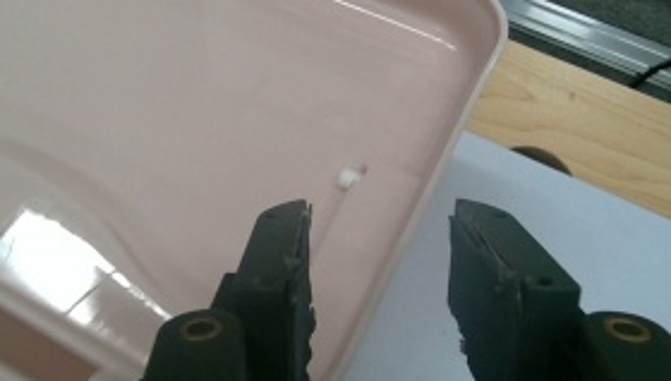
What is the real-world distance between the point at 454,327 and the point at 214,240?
124 millimetres

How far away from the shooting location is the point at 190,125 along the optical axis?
0.574 ft

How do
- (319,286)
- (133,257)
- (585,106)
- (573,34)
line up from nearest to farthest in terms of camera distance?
(319,286)
(133,257)
(585,106)
(573,34)

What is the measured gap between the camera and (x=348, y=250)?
14.3 cm

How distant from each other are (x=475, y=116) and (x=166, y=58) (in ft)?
0.581

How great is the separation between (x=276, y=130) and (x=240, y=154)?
0.014 m

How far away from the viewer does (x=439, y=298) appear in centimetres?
23.7

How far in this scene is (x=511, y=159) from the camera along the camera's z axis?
0.263m

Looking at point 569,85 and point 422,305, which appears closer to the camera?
point 422,305

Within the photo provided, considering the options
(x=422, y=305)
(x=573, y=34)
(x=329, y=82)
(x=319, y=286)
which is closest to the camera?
(x=319, y=286)

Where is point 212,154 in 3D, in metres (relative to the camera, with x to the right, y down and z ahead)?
(-0.040, -0.012, 0.171)

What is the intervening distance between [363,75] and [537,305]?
126mm

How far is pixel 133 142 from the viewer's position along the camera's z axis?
17.3 centimetres

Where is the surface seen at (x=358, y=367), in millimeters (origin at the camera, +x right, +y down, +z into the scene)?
(10, 78, 226)

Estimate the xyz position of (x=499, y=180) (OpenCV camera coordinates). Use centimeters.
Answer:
(8.1, -0.5, 25.8)

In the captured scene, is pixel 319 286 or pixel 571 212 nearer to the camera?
pixel 319 286

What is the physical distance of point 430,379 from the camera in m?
0.224

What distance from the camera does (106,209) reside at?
0.163m

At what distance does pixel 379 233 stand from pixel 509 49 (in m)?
0.213

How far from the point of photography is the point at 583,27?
3.544 ft

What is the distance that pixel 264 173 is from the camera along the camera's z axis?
0.168 meters

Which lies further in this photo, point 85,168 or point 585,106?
point 585,106

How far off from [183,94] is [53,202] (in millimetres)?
54
